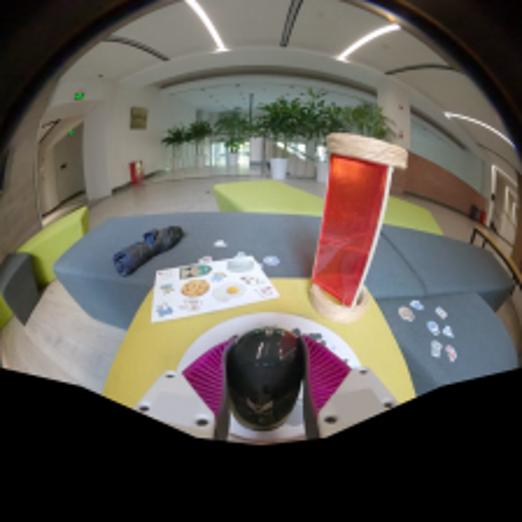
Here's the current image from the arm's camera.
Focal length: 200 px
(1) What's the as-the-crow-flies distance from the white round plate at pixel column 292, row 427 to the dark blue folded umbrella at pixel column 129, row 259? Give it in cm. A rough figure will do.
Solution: 49
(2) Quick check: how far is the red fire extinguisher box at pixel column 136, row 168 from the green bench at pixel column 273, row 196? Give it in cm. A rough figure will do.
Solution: 484
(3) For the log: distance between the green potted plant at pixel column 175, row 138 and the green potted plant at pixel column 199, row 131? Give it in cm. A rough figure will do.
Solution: 76
